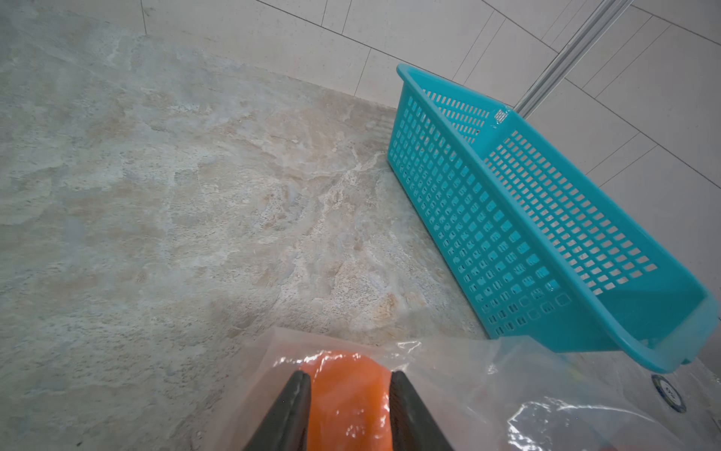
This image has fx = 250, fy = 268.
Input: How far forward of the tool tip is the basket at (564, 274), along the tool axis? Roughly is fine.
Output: The basket at (564, 274) is 0.07 metres ahead.
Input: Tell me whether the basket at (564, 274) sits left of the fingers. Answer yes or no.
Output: no
